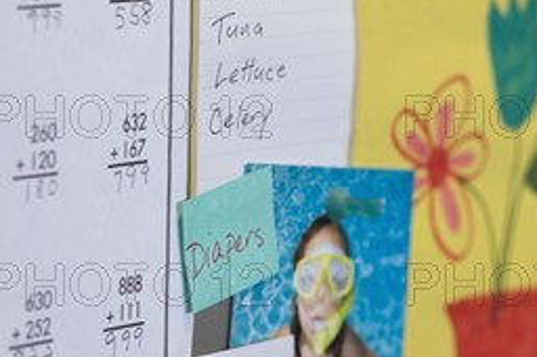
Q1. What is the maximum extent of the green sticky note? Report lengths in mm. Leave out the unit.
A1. 50

